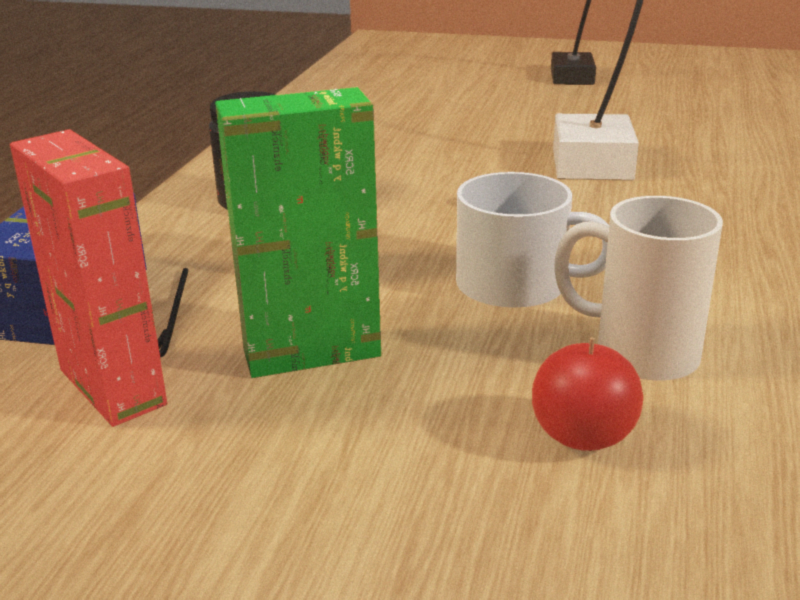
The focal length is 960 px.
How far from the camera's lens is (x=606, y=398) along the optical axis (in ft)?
1.769

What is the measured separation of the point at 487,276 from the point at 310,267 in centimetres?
15.9

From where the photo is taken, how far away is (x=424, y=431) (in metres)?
0.593

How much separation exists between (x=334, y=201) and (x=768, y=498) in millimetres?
308

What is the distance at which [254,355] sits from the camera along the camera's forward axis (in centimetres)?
63.9

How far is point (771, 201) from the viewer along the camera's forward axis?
89.4cm

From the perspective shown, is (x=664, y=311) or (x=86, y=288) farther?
(x=664, y=311)

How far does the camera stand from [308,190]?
0.595 metres

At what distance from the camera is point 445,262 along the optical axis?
0.795 metres

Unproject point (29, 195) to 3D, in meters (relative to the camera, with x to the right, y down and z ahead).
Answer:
(-0.225, -0.063, 0.583)

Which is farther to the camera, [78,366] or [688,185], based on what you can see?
[688,185]

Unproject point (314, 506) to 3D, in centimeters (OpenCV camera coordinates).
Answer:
(-4.8, 11.5, 53.4)

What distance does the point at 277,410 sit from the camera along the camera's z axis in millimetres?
615

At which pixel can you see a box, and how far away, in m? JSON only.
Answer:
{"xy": [92, 272], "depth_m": 0.553}

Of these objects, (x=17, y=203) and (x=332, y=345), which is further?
(x=17, y=203)

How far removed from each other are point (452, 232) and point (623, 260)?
0.838ft

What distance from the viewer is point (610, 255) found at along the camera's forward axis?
2.053ft

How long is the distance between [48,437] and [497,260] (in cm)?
33.2
